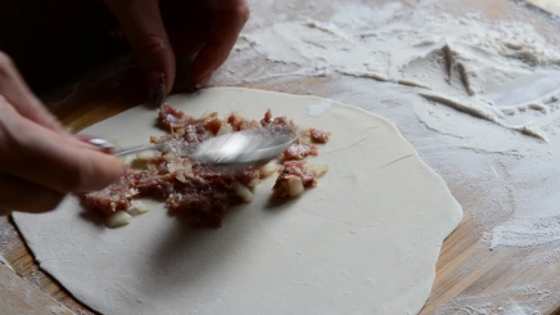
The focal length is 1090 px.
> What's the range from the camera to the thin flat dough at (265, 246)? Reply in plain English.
474 mm from the camera.
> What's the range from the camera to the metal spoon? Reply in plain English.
491 mm from the camera.
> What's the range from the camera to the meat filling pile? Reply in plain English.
495 mm from the camera.
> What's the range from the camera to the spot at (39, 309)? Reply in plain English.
448 mm from the camera.
